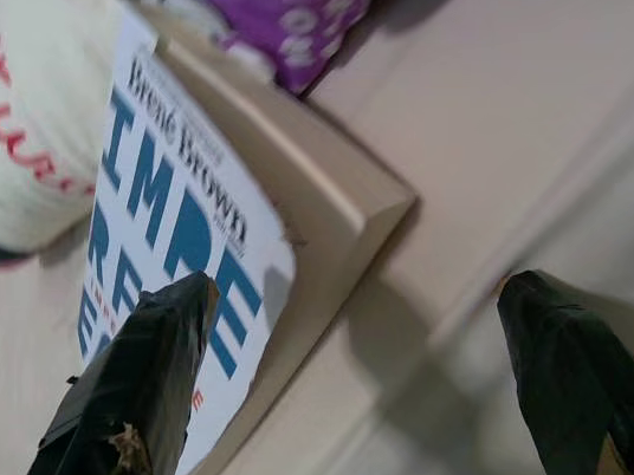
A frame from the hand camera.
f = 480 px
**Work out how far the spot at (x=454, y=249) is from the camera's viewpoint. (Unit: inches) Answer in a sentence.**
The camera is 4.6 inches from the spot at (x=454, y=249).

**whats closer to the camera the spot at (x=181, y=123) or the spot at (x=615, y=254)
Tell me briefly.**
the spot at (x=615, y=254)

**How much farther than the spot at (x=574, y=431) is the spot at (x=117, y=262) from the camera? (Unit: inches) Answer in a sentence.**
That's about 5.0 inches.

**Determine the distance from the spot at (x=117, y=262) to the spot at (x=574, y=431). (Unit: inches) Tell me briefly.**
Somewhere around 7.0 inches.

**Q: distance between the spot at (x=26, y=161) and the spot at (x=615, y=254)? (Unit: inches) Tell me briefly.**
Estimated: 10.6 inches.

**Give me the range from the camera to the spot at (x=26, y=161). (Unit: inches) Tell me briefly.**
Approximately 9.9 inches.

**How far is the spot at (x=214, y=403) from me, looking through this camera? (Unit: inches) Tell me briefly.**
Around 5.8 inches.

